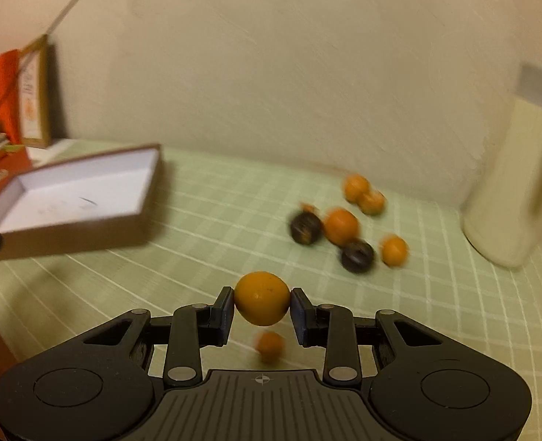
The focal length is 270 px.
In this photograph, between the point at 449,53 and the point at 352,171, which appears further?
the point at 352,171

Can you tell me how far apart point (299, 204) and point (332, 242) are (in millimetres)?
89

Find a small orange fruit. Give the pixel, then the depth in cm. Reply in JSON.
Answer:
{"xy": [270, 346], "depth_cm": 18.2}

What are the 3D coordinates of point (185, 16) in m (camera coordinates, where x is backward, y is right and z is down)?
(-0.370, -0.147, -0.363)

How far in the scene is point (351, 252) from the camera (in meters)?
0.266

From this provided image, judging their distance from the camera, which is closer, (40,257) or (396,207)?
(40,257)

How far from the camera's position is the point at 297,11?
1.059 ft

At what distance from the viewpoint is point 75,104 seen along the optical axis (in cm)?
56.6

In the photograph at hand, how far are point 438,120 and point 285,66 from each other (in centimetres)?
24.8

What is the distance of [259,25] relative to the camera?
1.159 feet

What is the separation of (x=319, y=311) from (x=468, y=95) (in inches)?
15.89

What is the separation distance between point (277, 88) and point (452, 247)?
13.79 inches

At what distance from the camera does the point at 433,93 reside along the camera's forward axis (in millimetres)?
321

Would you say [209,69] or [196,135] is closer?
[209,69]

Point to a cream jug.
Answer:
(509, 195)

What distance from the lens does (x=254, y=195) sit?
37.9cm

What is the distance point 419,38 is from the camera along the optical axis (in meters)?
0.284

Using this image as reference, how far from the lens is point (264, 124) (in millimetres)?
449

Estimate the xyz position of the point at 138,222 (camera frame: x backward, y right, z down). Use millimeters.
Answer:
(-268, -140, 2)
